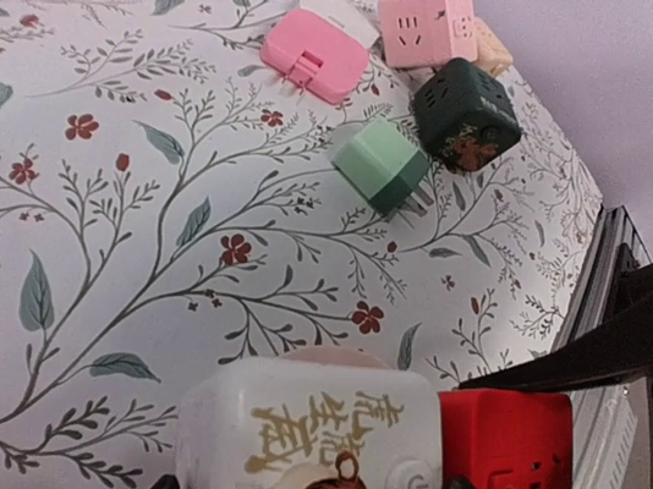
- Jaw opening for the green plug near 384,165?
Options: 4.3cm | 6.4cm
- 4.3cm
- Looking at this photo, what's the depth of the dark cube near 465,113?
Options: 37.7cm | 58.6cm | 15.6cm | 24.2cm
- 24.2cm
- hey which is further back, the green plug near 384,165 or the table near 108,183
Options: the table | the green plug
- the green plug
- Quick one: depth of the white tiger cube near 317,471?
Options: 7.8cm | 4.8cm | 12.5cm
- 7.8cm
